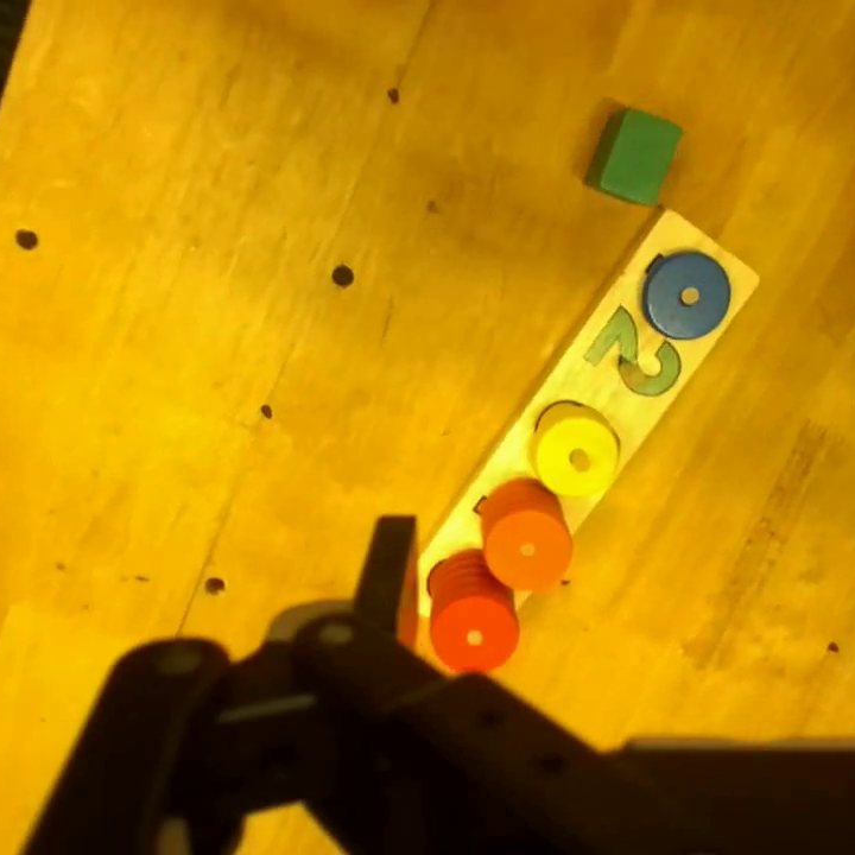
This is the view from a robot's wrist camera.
The pale wooden board at (578, 381) has a depth from the camera of 38.5 cm.
For the orange round disc at (526, 536), the width is 3.6 cm.
